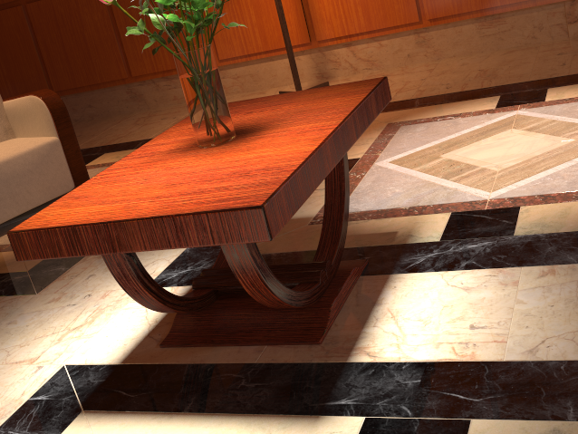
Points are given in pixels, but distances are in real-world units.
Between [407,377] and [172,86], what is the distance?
4.77 metres

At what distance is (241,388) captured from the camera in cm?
210

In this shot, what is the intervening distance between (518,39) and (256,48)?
6.09 feet

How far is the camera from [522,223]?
266 cm

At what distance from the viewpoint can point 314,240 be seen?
294 cm

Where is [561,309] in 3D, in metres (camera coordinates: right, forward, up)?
(0.70, 2.10, -0.24)

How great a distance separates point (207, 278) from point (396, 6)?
349 cm

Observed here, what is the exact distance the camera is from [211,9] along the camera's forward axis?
5921mm

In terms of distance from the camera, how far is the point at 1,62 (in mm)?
6764

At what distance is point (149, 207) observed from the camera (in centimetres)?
192

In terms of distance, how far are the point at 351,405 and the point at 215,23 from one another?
1136 mm

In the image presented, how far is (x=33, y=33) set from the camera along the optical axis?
6563 millimetres

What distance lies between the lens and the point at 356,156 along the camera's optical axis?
12.6 ft

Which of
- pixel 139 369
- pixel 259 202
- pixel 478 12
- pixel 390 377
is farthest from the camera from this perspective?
pixel 478 12

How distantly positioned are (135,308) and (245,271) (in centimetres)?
86

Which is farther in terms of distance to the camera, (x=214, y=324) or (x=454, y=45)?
(x=454, y=45)

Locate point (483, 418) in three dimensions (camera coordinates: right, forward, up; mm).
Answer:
(415, 1755, -429)

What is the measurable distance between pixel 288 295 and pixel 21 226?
0.72m

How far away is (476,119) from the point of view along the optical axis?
394 centimetres

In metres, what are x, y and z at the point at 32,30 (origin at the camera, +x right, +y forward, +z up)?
(-2.14, 6.56, 1.55)

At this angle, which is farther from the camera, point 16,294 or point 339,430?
point 16,294

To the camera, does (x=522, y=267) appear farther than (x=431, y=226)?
No

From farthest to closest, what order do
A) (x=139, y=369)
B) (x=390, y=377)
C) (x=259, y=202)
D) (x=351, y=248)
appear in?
1. (x=351, y=248)
2. (x=139, y=369)
3. (x=390, y=377)
4. (x=259, y=202)
